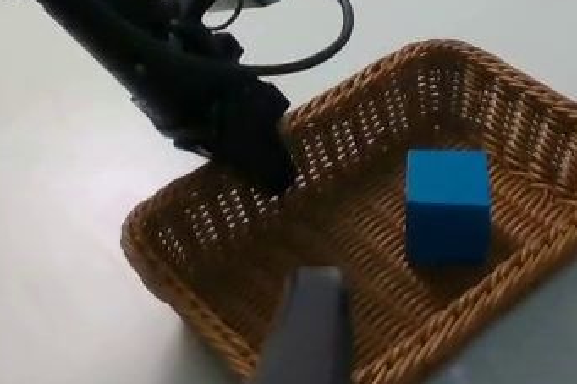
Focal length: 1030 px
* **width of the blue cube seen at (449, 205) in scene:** 5.0 cm
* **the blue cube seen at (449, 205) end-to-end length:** 7.2 cm
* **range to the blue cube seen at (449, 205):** 61.9 cm
